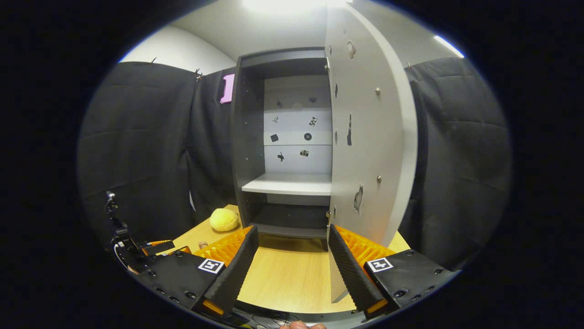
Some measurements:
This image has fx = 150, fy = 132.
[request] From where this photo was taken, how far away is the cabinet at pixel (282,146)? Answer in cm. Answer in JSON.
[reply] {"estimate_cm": 80}
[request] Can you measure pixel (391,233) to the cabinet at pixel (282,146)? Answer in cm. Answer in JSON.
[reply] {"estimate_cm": 74}
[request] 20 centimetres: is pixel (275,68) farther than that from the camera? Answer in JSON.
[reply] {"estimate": true}
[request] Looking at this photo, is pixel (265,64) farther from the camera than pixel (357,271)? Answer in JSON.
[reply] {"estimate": true}
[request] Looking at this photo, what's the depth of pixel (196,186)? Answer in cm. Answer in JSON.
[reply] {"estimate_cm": 107}
